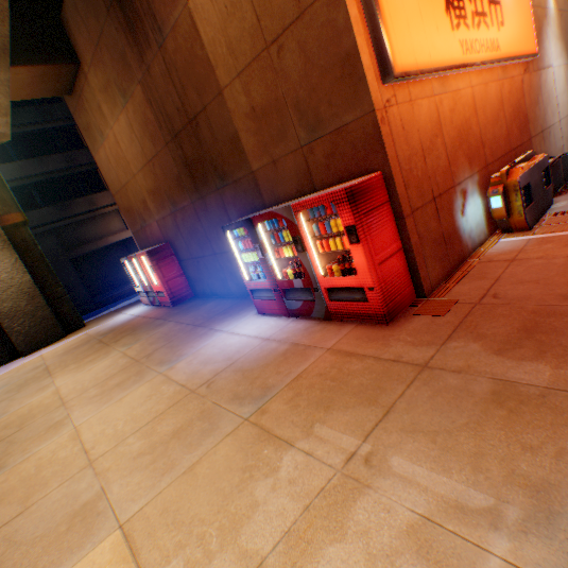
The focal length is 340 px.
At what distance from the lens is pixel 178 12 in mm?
6391

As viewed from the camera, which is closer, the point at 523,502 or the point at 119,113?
the point at 523,502

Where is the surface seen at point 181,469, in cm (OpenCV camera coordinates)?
(-107, 195, 358)

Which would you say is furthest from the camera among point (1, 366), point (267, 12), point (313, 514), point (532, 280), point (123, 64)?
point (1, 366)

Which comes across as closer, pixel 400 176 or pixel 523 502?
pixel 523 502

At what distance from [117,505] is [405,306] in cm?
431

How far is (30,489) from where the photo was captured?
432 centimetres

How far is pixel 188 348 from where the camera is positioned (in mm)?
7088

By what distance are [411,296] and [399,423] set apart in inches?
103

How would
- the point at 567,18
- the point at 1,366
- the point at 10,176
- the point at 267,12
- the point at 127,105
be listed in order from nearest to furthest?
the point at 267,12, the point at 127,105, the point at 567,18, the point at 1,366, the point at 10,176

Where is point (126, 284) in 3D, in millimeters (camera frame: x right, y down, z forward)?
(-12746, 13, 28352)

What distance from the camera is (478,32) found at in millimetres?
6044

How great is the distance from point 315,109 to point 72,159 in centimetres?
2451

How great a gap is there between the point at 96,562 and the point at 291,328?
3.91 metres

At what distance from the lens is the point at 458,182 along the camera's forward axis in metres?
5.87

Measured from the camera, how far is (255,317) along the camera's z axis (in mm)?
7355

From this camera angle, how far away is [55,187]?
23773 mm

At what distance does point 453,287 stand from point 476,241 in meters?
1.71

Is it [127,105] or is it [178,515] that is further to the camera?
[127,105]

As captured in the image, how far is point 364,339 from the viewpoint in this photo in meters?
4.70

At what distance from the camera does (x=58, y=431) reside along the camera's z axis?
18.5ft

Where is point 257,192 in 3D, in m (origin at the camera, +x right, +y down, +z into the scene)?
(-0.52, -1.87, 7.02)

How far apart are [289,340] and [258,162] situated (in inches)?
136
